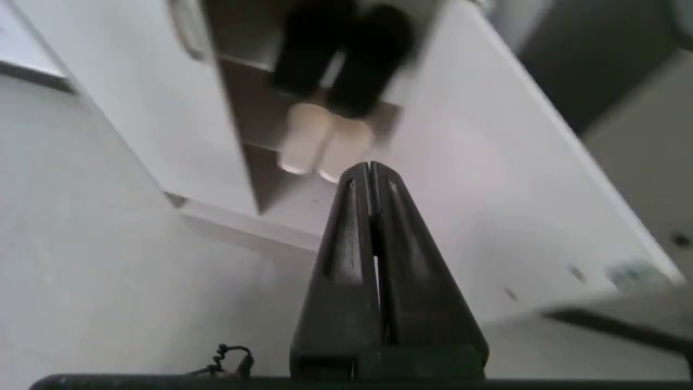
Report the depth value at the point at column 500, row 350. No need to be exact.
Answer: 0.82 m
What's the length of the vector from the point at column 274, row 353 to the point at column 500, row 350? No need to be exact.
Answer: 0.52 m
How far back from the lens is the point at column 274, row 353? No need to be exact.
Answer: 0.77 m
what depth is the point at column 504, row 363 at
No need to be exact.
Answer: 0.80 m
